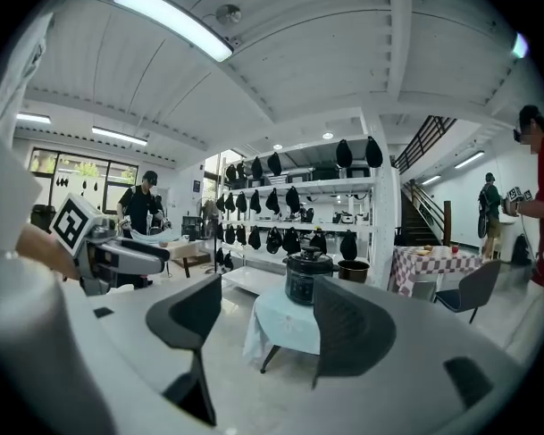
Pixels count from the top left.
> Say the depth of pixel (226, 205).
a: 1.8 metres
b: 3.5 metres
a: 1.8 metres
> Say the depth of pixel (157, 160).
a: 14.8 metres
b: 7.0 metres
c: 3.3 metres
c: 3.3 metres
> Say the depth of pixel (261, 179).
a: 3.6 metres
b: 7.3 metres
c: 1.8 metres
c: 1.8 metres
